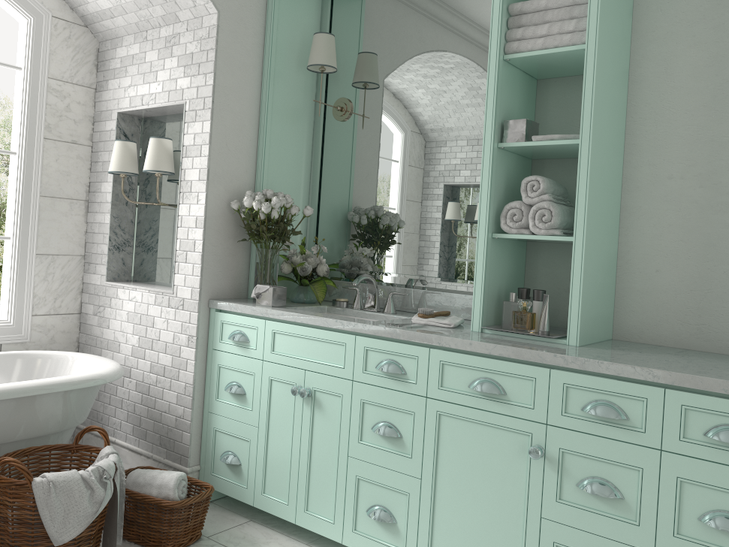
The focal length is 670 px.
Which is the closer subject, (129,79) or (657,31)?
(657,31)

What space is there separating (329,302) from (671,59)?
225cm

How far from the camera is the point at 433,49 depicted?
370cm

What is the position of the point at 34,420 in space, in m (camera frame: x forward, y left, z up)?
(3.20, 1.58, -0.70)

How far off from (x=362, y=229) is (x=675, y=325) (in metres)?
1.80

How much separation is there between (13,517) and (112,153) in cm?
220

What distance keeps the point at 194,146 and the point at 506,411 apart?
2247 millimetres

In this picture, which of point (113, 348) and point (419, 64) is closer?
point (419, 64)

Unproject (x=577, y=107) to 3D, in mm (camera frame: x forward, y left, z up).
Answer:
(3210, -1036, 808)

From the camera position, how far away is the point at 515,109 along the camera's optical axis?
125 inches

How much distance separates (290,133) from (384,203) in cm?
75

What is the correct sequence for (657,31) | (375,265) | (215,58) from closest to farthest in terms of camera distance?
(657,31) < (215,58) < (375,265)

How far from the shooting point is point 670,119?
2.96m

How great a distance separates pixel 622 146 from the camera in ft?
10.0

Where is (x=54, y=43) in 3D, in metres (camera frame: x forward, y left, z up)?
(4.12, 1.96, 1.45)

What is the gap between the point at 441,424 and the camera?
9.32ft

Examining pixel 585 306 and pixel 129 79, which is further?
pixel 129 79

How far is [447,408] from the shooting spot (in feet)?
9.24

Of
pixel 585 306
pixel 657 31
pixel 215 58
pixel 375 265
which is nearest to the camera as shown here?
pixel 585 306

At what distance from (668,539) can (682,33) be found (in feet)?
6.87

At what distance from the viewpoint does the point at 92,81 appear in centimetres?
435

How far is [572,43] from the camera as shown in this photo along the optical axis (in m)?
2.83

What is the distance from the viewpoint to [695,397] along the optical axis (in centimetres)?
224
